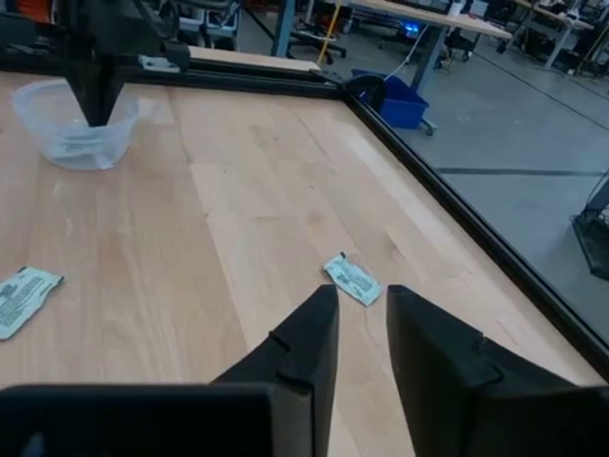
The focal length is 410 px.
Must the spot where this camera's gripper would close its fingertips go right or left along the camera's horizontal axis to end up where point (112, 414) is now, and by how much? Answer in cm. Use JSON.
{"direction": "left", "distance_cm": 3.1}

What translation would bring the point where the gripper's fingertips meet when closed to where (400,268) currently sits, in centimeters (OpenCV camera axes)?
(8.1, 2.1, 29.7)

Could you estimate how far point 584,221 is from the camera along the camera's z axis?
98.02 inches

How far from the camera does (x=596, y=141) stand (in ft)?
12.44

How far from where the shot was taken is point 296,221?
421 millimetres

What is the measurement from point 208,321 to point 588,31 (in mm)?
6553

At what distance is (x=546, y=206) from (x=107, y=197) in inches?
107.28

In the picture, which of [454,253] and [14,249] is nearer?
[14,249]

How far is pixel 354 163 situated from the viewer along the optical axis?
55.0 centimetres

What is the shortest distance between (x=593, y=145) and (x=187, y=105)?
4.25m

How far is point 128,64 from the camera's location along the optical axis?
15.79 inches

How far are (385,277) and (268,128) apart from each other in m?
0.28

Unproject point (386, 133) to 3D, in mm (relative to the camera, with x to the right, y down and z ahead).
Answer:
(126, -144, 620)

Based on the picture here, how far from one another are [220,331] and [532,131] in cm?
391.8

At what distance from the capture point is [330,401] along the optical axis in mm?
85

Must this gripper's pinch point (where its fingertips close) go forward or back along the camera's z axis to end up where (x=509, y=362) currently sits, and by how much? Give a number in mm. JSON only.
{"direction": "back", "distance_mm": 45}

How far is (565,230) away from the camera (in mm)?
2335

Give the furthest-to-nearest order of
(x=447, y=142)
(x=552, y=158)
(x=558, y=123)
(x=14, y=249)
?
(x=558, y=123) → (x=552, y=158) → (x=447, y=142) → (x=14, y=249)

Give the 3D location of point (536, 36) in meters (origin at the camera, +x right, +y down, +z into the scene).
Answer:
(3.097, -2.569, 5.305)

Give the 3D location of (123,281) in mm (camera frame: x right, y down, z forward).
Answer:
(-137, 40, 314)

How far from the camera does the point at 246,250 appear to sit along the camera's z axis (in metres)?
0.37

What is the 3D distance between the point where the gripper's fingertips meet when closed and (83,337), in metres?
0.23

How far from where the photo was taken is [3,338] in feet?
0.84

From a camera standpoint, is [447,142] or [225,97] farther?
[447,142]

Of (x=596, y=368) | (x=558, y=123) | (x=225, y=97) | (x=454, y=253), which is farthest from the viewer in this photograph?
(x=558, y=123)

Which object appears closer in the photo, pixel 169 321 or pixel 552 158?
pixel 169 321

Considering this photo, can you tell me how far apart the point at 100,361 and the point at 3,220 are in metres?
0.16
